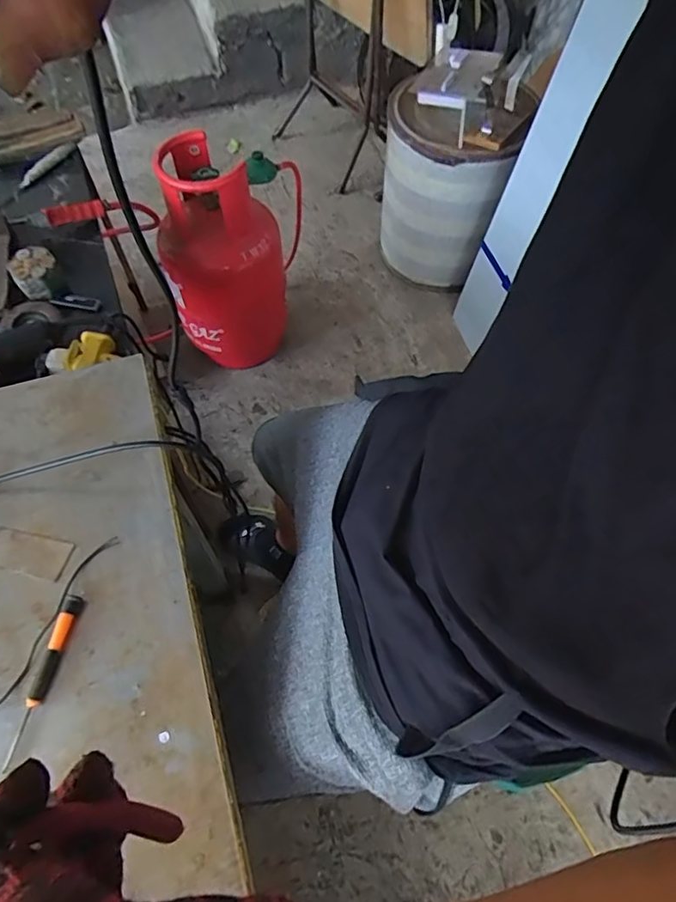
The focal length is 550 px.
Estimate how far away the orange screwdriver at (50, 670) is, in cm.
48.8
